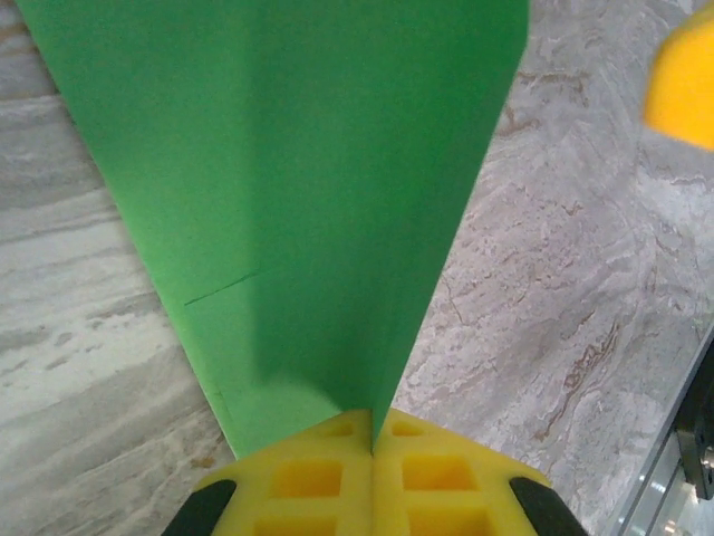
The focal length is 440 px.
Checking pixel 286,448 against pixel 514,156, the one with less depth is pixel 286,448.
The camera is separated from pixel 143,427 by eight centimetres.
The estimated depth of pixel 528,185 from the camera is sixteen centimetres.
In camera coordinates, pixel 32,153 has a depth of seven centimetres.
